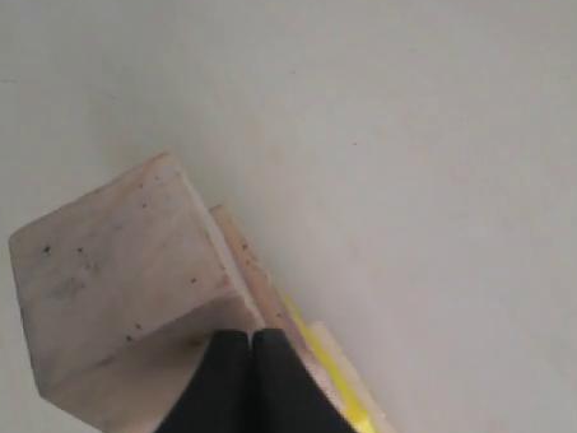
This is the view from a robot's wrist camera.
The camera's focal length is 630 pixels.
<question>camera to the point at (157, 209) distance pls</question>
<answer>12.5 centimeters.</answer>
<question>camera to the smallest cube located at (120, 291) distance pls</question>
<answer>11.7 centimeters.</answer>
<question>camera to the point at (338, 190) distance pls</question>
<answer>40.3 centimeters.</answer>
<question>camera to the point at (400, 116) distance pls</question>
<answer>42.3 centimeters.</answer>
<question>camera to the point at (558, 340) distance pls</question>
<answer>32.3 centimeters.</answer>
